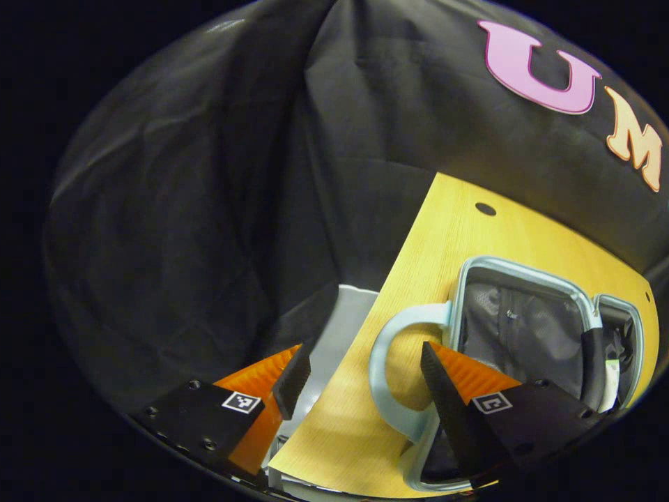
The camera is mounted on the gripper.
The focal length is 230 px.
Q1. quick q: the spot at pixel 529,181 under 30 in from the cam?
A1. Yes.

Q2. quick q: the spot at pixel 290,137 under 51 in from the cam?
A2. Yes.

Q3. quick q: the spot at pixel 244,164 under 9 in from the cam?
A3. No.

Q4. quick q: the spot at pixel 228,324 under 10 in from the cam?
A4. No.

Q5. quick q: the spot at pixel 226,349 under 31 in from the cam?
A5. Yes.

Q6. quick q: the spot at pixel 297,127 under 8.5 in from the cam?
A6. No.

